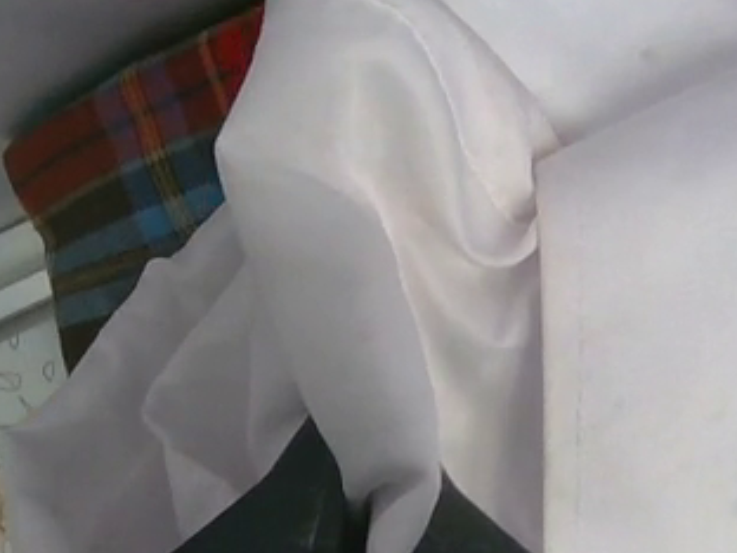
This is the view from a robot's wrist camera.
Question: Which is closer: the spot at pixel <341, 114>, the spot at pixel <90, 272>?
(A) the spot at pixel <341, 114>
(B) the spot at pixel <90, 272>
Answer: A

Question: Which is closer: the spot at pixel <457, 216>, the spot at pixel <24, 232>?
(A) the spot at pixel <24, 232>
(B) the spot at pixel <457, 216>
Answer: B

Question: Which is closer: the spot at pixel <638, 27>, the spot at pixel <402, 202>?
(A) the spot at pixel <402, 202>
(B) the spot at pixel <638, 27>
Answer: A

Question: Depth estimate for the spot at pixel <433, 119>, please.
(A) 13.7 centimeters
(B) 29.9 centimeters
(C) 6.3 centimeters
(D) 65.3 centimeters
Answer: A

